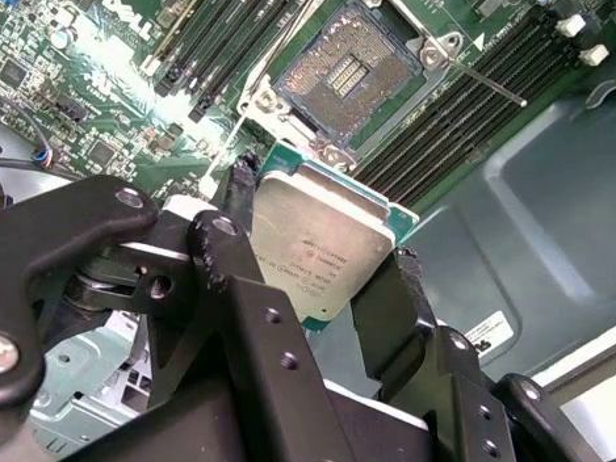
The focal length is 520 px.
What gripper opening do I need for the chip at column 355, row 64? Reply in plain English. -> Measured across, the chip at column 355, row 64 comes to 5.8 centimeters.
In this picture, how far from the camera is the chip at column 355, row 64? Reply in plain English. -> From the lens, the chip at column 355, row 64 is about 26.2 centimeters away.
